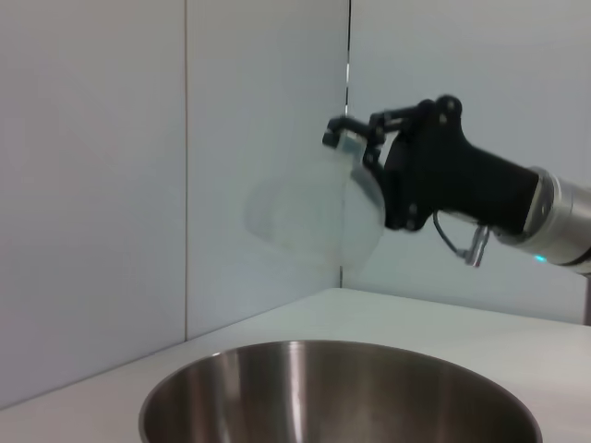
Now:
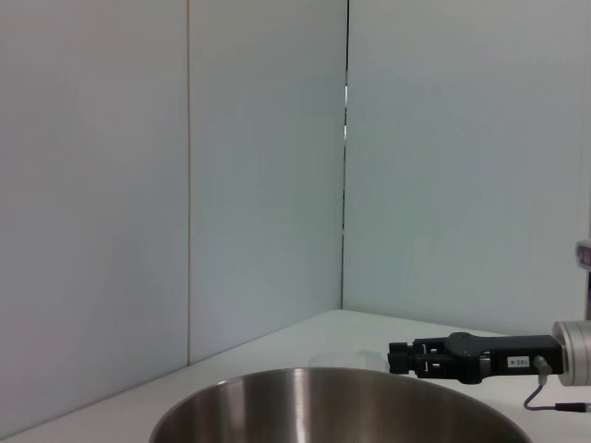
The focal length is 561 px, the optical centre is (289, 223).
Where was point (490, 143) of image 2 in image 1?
[494, 118]
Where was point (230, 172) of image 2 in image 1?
[228, 146]
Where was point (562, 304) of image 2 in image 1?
[564, 281]
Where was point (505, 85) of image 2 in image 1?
[510, 58]
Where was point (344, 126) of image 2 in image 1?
[345, 106]
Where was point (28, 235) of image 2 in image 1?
[19, 206]
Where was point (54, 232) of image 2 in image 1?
[46, 203]
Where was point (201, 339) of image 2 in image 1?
[199, 314]
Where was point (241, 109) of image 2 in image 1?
[239, 81]
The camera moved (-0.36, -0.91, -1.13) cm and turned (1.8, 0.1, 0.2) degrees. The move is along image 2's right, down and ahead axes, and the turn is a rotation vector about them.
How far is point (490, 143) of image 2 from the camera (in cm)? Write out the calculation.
In image 1: (494, 118)
Lens distortion: small
Without the rotation = (494, 118) rotated by (-1.8, -0.1, -0.2) degrees = (491, 135)
Disparity in y = 135 - 143 = -8 px, too small to triangulate
Depth ≈ 89.1 cm
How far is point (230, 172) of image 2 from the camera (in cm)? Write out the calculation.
In image 1: (228, 146)
Lens distortion: small
Without the rotation = (228, 146) rotated by (-1.8, -0.1, -0.2) degrees = (227, 164)
Disparity in y = 164 - 172 = -8 px, too small to triangulate
Depth ≈ 76.0 cm
